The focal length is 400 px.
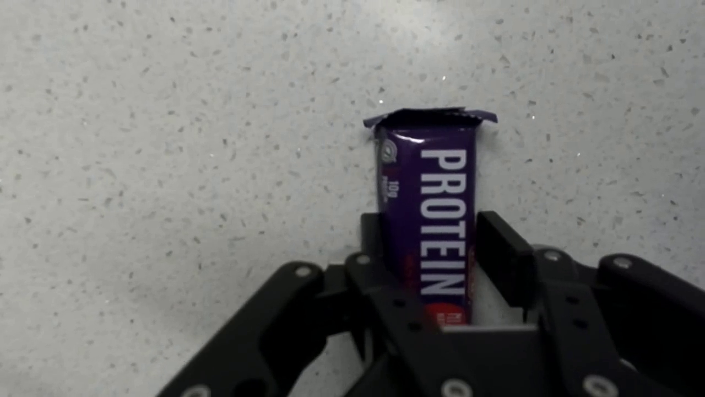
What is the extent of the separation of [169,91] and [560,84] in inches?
6.35

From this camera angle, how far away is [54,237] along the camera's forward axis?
17.6cm

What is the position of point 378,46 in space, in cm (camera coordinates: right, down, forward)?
(0.9, -6.0, 16.4)

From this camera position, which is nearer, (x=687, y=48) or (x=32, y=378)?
(x=687, y=48)

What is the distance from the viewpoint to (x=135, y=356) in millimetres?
180

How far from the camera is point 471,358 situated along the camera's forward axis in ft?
0.28

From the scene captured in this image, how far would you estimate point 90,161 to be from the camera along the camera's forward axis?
173 millimetres

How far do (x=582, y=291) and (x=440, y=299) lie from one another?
0.207 feet

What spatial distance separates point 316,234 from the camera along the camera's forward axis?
17.3cm

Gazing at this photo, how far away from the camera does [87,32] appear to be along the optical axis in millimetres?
168

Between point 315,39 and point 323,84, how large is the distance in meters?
0.02

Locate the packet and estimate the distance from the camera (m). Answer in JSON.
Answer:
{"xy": [408, 171], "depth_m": 0.147}

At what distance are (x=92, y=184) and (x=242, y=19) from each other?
0.314 ft

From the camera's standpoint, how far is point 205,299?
17.7cm

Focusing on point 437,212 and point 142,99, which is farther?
point 142,99

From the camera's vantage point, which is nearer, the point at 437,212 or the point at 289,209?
the point at 437,212

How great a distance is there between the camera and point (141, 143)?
17.1 cm

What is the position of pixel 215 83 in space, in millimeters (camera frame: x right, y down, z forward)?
(-59, -46, 168)
